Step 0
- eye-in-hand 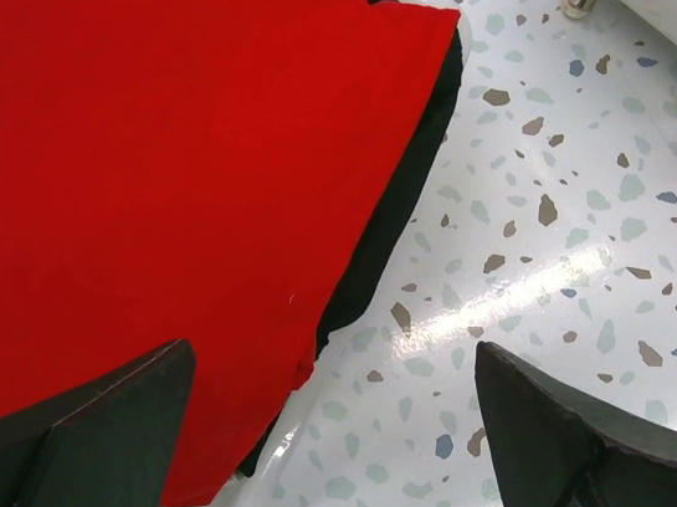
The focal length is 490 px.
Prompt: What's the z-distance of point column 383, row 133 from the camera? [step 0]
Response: Roughly 0.239 metres.

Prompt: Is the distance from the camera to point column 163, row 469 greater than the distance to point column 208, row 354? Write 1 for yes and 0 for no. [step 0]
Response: 0

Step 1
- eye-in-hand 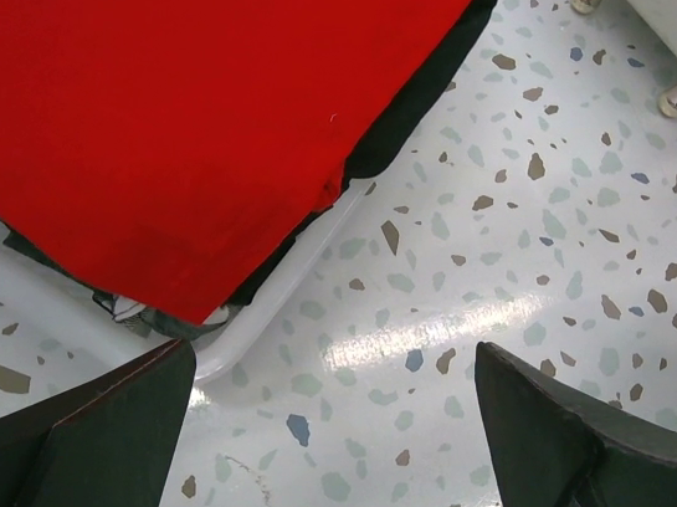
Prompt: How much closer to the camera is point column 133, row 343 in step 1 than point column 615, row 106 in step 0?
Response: 0.155 metres.

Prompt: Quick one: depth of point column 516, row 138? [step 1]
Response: Roughly 0.394 metres.

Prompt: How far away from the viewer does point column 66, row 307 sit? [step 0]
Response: Roughly 0.199 metres.

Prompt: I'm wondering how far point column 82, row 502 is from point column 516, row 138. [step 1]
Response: Roughly 0.388 metres.

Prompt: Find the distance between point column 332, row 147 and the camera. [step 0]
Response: Roughly 0.234 metres.

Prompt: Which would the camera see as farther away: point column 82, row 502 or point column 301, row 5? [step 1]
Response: Point column 301, row 5.

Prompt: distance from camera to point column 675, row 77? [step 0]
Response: Roughly 0.379 metres.

